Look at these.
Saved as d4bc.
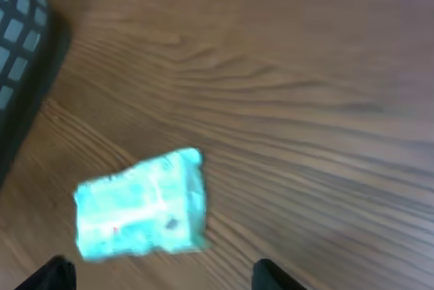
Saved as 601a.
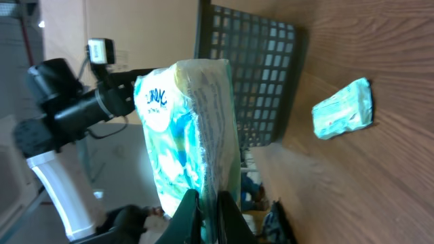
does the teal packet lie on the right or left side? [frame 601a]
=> right
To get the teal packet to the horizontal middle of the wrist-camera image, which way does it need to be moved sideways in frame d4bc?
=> right
